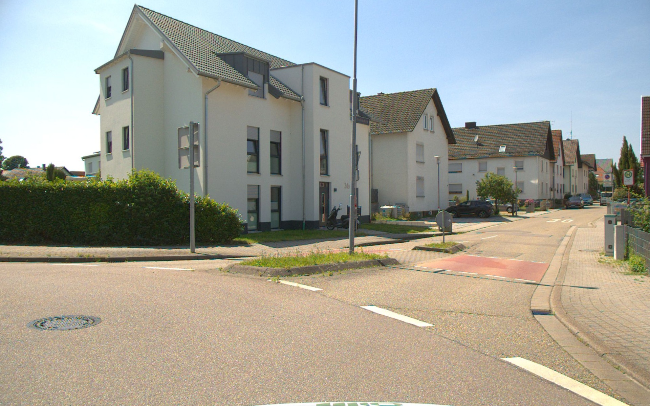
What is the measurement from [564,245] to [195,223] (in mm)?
14884

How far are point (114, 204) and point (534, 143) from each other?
6452 cm

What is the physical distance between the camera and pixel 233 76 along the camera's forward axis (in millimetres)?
25389

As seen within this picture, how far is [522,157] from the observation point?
7196 cm

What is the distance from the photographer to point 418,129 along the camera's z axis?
47004 millimetres

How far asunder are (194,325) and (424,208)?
4216cm

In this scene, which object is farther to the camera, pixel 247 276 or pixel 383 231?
pixel 383 231

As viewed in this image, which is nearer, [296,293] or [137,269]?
[296,293]

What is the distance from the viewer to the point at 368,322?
7.06 meters

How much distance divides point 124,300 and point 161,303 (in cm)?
59

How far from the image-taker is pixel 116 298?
27.0 ft

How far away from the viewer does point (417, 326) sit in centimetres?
698

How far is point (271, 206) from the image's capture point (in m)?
28.6

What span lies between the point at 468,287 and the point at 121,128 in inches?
879

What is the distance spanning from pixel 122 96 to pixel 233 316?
76.3 ft

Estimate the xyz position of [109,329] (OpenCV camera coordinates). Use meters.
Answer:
(-2.54, 1.42, 6.28)

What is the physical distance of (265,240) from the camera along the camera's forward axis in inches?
870

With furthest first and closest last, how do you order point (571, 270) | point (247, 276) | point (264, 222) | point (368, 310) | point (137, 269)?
point (264, 222), point (571, 270), point (137, 269), point (247, 276), point (368, 310)

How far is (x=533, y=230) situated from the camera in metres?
31.3

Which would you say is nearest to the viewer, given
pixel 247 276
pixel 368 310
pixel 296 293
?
pixel 368 310

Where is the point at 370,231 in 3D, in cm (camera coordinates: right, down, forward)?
(213, 162, 2888)

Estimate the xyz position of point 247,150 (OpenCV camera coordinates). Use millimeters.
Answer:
(-4090, -2321, 26928)

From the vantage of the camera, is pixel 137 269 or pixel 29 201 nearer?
pixel 137 269
